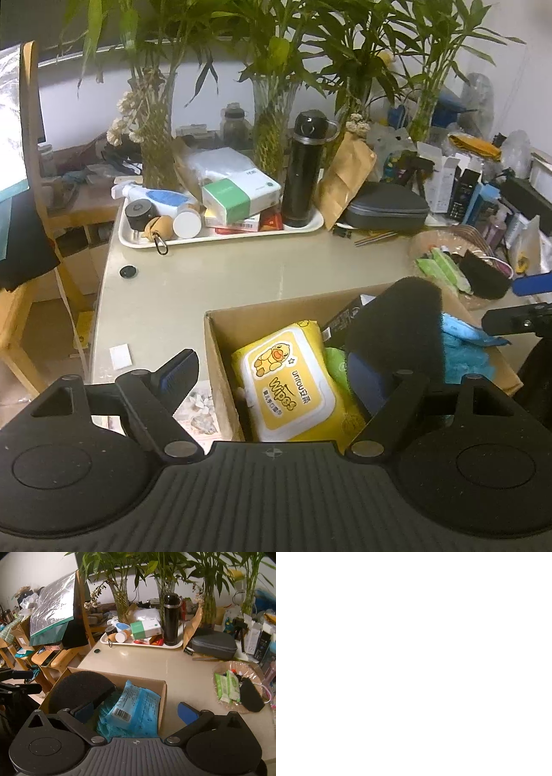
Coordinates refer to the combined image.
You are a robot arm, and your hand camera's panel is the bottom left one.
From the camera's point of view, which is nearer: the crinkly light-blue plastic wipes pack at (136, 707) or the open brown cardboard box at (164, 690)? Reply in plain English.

Comparing the crinkly light-blue plastic wipes pack at (136, 707) with the open brown cardboard box at (164, 690), the nearer to the camera is the crinkly light-blue plastic wipes pack.

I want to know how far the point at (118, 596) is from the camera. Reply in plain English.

The range from the camera to the point at (118, 596) is 629 mm.

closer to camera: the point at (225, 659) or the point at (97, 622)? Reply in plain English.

Weighing the point at (225, 659) against the point at (97, 622) for camera distance, the nearer is the point at (225, 659).

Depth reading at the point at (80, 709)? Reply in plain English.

The camera sees the point at (80, 709) at a depth of 99 mm.

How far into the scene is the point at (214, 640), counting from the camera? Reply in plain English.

From the lens, the point at (214, 640) is about 452 mm away.

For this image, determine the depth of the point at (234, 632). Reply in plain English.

The picture puts the point at (234, 632) at a depth of 512 mm.

